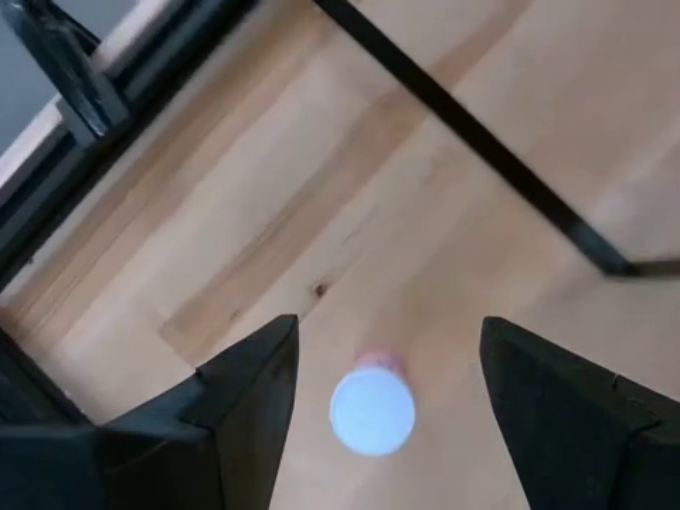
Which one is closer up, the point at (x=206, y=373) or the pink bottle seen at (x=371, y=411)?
point at (x=206, y=373)

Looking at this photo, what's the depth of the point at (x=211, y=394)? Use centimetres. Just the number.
6.7

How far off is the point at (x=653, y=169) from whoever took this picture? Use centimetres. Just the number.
19.1

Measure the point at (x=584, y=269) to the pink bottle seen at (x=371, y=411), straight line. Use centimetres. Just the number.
11.7

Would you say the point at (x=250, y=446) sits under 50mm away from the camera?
no

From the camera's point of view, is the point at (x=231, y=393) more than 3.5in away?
no

